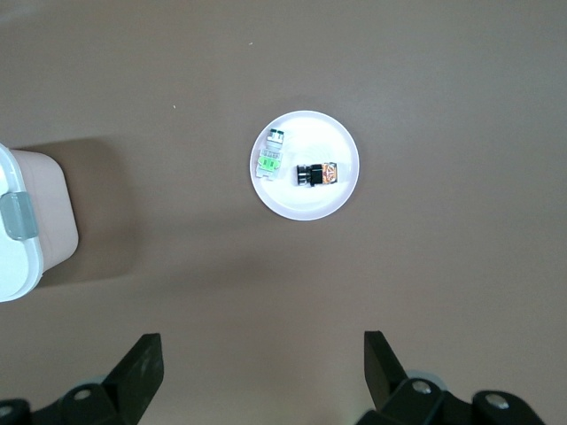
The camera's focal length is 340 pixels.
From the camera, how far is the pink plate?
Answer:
around 0.603 meters
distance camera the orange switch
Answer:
around 0.575 meters
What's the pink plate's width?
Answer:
around 0.187 meters
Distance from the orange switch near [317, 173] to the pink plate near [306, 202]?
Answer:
around 0.058 meters
